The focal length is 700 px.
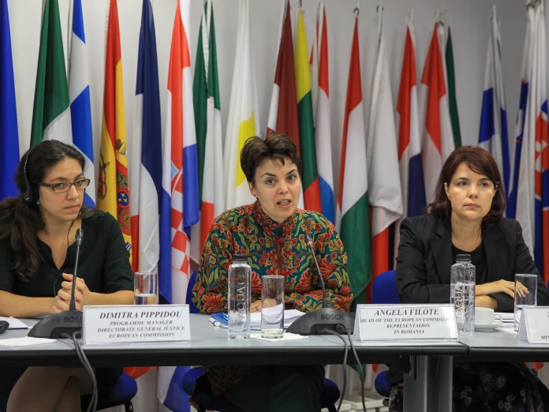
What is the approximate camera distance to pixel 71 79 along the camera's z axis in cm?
356

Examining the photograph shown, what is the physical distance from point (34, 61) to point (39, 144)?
1.24 meters

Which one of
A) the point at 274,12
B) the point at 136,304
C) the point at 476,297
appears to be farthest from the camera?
the point at 274,12

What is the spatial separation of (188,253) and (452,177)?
5.03 ft

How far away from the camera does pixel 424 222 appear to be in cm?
284

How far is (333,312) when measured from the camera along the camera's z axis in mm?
2000

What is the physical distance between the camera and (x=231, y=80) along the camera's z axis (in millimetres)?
4112

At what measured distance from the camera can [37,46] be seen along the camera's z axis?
3654mm

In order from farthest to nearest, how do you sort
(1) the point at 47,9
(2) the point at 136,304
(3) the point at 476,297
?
(1) the point at 47,9, (3) the point at 476,297, (2) the point at 136,304

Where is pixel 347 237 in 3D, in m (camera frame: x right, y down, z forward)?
(0.42, 0.18, 4.05)

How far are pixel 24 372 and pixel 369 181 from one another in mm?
2522

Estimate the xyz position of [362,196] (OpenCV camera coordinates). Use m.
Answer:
(0.51, -0.06, 4.07)

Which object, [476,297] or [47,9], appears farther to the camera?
[47,9]

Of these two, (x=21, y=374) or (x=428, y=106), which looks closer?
(x=21, y=374)

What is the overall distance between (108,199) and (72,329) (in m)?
1.79

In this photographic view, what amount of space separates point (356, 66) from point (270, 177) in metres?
1.86

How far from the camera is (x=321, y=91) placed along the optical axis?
13.5 ft

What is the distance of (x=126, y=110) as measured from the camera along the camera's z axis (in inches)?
151

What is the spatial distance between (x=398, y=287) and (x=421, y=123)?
76.6 inches

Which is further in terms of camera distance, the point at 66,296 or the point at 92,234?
the point at 92,234

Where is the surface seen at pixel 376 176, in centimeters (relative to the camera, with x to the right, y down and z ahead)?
(60, -17, 413)

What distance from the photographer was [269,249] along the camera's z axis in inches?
101

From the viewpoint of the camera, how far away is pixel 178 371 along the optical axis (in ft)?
11.9
